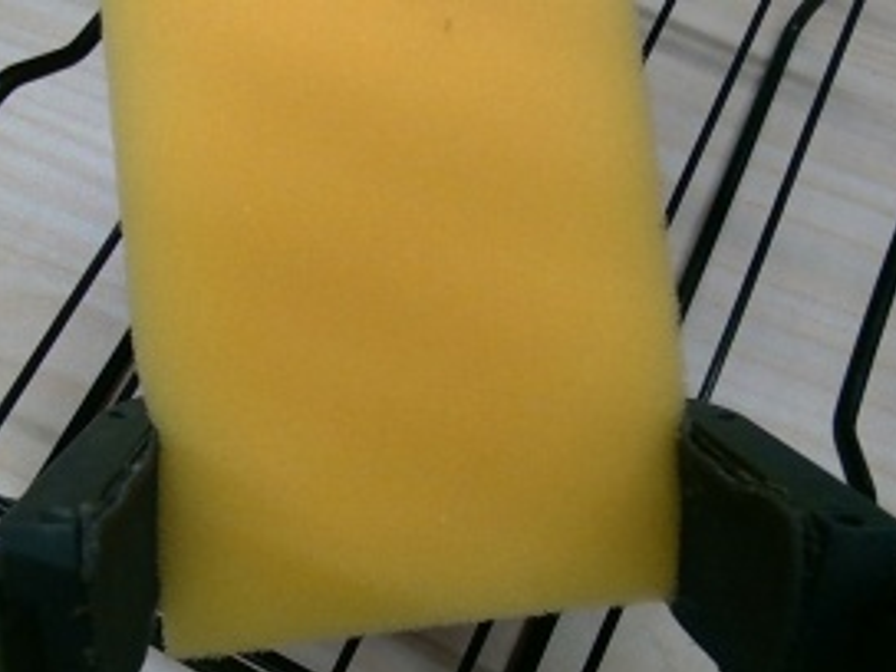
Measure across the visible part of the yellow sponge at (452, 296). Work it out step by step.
Physical size ≈ 6.8 cm
Edges: (137, 329), (668, 275)
Size in pixels = √((668 − 137)² + (329 − 275)²) = 534 px
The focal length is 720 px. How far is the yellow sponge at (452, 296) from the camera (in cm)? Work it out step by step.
Distance from the camera = focal length × physical size ÷ size in pixels = 720 × 6.8 ÷ 534 = 9.2 cm
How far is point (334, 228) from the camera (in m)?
0.090
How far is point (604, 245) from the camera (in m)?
0.091
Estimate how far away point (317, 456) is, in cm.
8.9
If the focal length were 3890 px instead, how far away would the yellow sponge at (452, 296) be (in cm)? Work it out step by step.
Distance from the camera = focal length × physical size ÷ size in pixels = 3890 × 6.8 ÷ 534 = 49.5 cm
